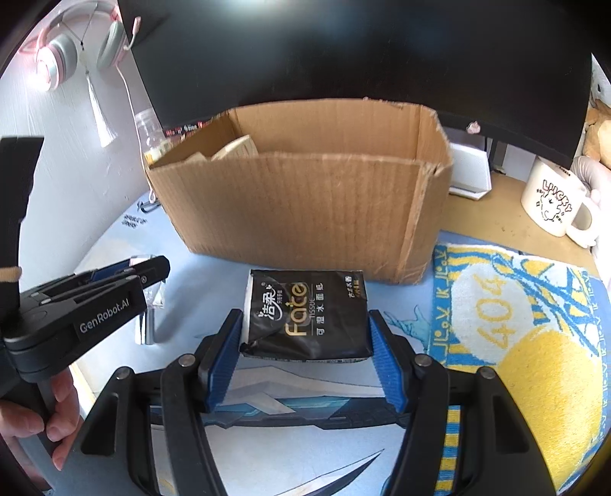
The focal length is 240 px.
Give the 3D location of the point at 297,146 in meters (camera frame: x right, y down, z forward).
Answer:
(-0.008, -0.130, 0.264)

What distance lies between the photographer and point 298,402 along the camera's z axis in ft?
0.416

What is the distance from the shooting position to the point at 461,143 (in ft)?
0.687

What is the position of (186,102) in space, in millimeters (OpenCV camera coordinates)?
(-167, -216, 254)

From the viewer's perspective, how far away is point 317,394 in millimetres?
129

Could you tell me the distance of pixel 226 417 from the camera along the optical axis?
4.79 inches

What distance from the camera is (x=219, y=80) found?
0.221 metres

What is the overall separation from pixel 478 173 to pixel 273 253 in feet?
0.831

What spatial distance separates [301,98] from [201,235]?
184 millimetres

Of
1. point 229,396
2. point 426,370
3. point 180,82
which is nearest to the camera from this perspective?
point 426,370

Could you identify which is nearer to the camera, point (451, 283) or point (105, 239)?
point (451, 283)

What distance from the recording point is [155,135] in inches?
12.07

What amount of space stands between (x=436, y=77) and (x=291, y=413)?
1.012 feet

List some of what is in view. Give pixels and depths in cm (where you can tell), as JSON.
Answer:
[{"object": "white mug", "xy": [553, 202]}, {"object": "black tissue pack", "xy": [301, 301], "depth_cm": 11.4}, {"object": "box", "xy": [298, 206], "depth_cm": 13.4}, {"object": "bottle", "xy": [150, 312]}, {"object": "yellow-blue towel", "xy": [515, 324]}]

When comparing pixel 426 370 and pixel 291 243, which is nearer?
pixel 426 370

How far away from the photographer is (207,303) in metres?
0.187

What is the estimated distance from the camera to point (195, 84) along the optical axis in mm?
227

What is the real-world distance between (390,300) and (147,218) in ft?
1.141
